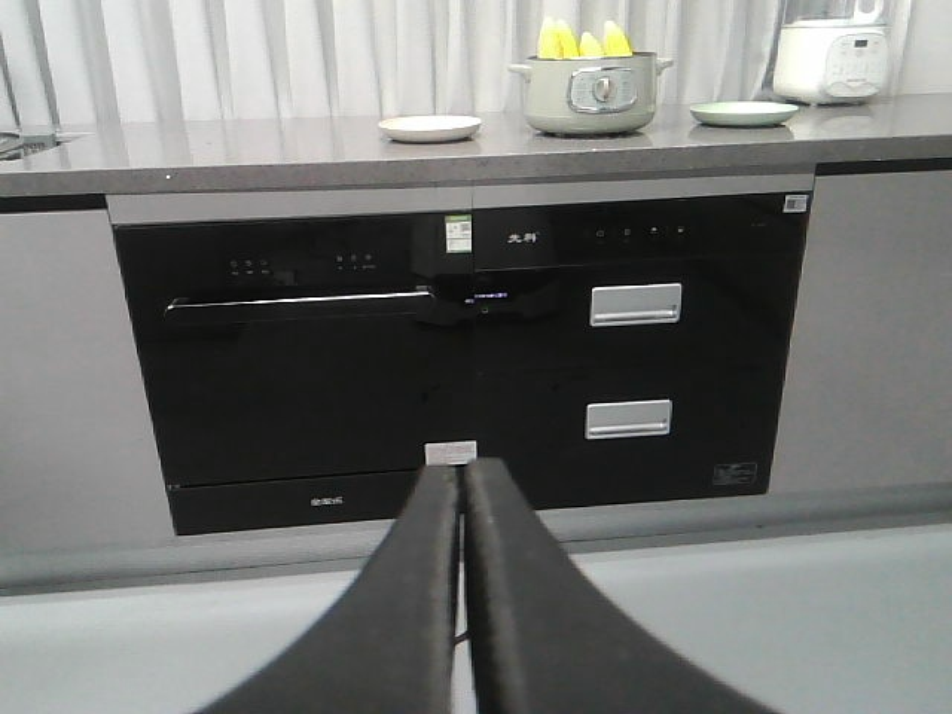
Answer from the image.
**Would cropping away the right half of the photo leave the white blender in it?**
No

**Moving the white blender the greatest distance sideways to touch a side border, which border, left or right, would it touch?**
Left

